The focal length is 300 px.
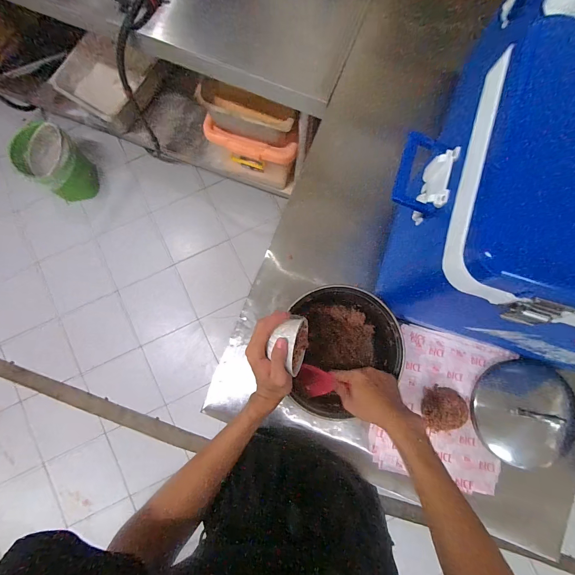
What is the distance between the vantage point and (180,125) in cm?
142.9

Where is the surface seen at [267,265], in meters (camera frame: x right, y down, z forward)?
(-0.048, -0.049, 0.690)

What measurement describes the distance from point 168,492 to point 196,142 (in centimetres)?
148.2

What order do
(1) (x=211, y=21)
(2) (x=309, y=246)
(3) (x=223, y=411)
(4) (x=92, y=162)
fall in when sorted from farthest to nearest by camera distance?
(4) (x=92, y=162) → (1) (x=211, y=21) → (2) (x=309, y=246) → (3) (x=223, y=411)

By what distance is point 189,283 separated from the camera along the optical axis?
4.868 ft

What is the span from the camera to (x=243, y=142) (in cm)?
115.3

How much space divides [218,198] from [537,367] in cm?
142.0

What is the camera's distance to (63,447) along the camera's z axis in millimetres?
1326

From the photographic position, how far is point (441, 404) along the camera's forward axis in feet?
2.037

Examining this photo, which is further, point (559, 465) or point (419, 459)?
point (559, 465)

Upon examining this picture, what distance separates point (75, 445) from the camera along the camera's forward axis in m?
1.332

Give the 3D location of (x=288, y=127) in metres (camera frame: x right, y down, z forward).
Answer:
(0.001, -0.512, 1.004)

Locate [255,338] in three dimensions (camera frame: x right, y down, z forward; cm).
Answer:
(-5.1, 8.1, 46.5)

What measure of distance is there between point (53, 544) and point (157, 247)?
152.8 centimetres

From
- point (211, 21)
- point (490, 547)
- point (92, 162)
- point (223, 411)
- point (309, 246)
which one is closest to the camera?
point (490, 547)

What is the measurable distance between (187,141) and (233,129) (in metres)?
0.467

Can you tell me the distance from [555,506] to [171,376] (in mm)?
1352

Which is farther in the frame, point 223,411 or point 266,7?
point 266,7

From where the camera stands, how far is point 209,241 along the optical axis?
161.4cm

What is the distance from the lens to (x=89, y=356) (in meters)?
1.414

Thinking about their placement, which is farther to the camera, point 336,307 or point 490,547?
point 336,307

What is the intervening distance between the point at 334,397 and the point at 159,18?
3.398 feet

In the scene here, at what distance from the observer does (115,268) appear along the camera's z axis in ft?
5.221
